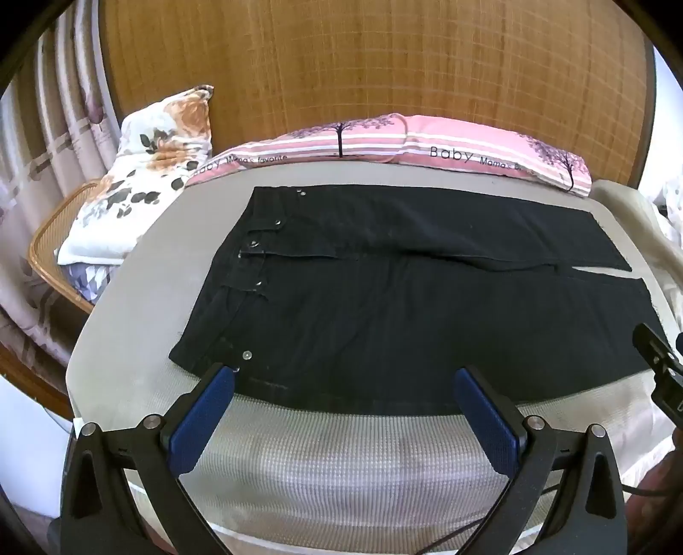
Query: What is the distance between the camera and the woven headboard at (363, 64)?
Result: about 479 millimeters
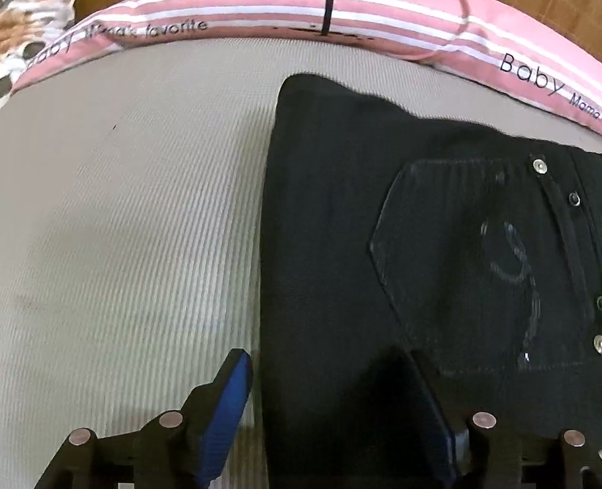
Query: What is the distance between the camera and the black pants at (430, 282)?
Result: about 125 millimeters
